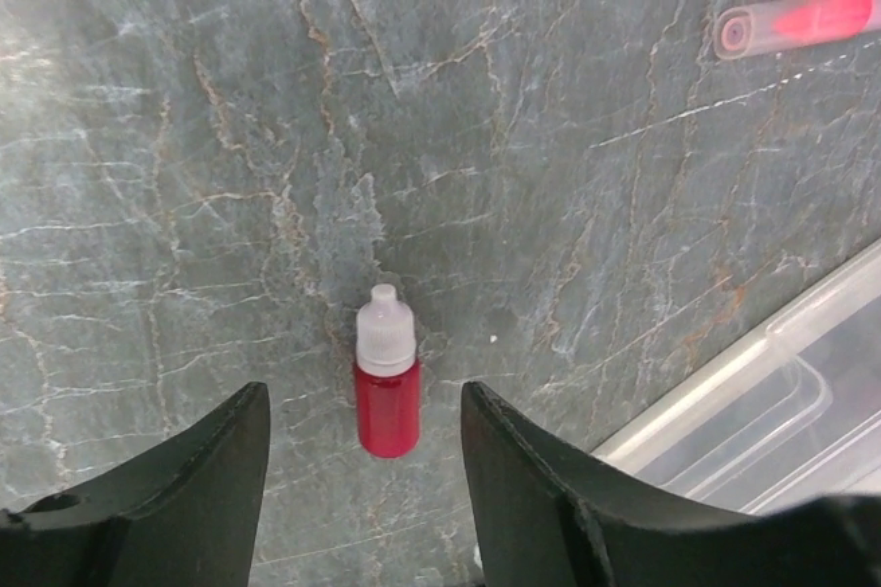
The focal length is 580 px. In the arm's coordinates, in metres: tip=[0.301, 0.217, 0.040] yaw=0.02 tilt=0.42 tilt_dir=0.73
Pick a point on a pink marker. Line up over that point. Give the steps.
Pink marker: pixel (778, 26)
Where the gripper would land: (331, 323)
Gap right in the picture ≈ 0.128 m
Gap up in the picture ≈ 0.075 m
Picture right, in the arm's axes = (cos(yaw), sin(yaw)) = (cos(0.02), sin(0.02)) = (1.000, 0.020)
Picture up, in the arm's axes = (-sin(yaw), cos(yaw)) = (-0.020, 1.000)
Move = gap right × picture right + gap up × picture up = 0.128 × (1.000, 0.020) + 0.075 × (-0.020, 1.000) = (0.127, 0.078) m
Target = tip + move = (0.301, 0.217) + (0.127, 0.078) = (0.428, 0.295) m
Length of the move = √(0.127² + 0.078²) = 0.149 m
Lined up to begin with (within 0.02 m)? 0.149 ≥ 0.02, so no
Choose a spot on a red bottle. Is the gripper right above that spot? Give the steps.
Red bottle: pixel (387, 368)
Where the gripper would land: (331, 323)
Gap right in the picture ≈ 0.011 m
Gap up in the picture ≈ -0.006 m
Picture right, in the arm's axes = (cos(yaw), sin(yaw)) = (cos(0.02), sin(0.02)) = (1.000, 0.020)
Picture up, in the arm's axes = (-sin(yaw), cos(yaw)) = (-0.020, 1.000)
Move = gap right × picture right + gap up × picture up = 0.011 × (1.000, 0.020) + (-0.006) × (-0.020, 1.000) = (0.011, -0.006) m
Target = tip + move = (0.301, 0.217) + (0.011, -0.006) = (0.312, 0.211) m
Length of the move = √(0.011² + (-0.006)²) = 0.013 m
Lined up (within 0.02 m)? 0.013 < 0.02, so yes
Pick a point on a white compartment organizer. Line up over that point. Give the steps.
White compartment organizer: pixel (802, 419)
Where the gripper would land: (331, 323)
Gap right in the picture ≈ 0.189 m
Gap up in the picture ≈ -0.069 m
Picture right, in the arm's axes = (cos(yaw), sin(yaw)) = (cos(0.02), sin(0.02)) = (1.000, 0.020)
Picture up, in the arm's axes = (-sin(yaw), cos(yaw)) = (-0.020, 1.000)
Move = gap right × picture right + gap up × picture up = 0.189 × (1.000, 0.020) + (-0.069) × (-0.020, 1.000) = (0.190, -0.065) m
Target = tip + move = (0.301, 0.217) + (0.190, -0.065) = (0.491, 0.152) m
Length of the move = √(0.190² + (-0.065)²) = 0.201 m
Lined up to begin with (within 0.02 m)? 0.201 ≥ 0.02, so no
